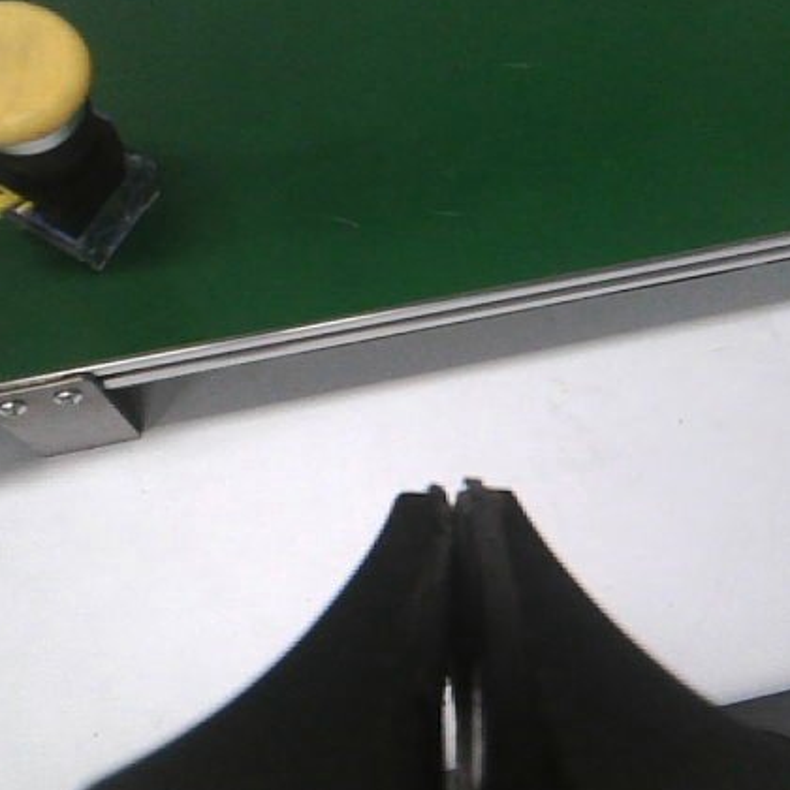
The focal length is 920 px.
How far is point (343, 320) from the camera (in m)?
0.281
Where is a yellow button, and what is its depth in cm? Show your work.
Position in the image: (2, 66)
Endpoints: (3, 0), (3, 145)
Size in pixels = 145 − 0 = 145 px
True size ≈ 3.5 cm
Depth = focal length × true size / size in pixels = 920 × 3.5 / 145 = 22.2 cm
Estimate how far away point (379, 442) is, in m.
0.340
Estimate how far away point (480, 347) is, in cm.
35.7
